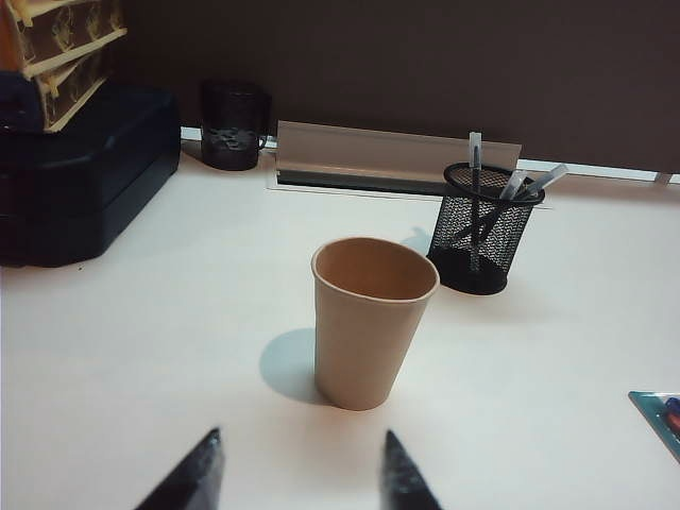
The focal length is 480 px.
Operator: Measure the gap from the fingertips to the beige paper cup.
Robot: roughly 170 millimetres
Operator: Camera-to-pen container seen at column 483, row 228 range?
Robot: Maybe 423 millimetres.
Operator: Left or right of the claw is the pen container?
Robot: right
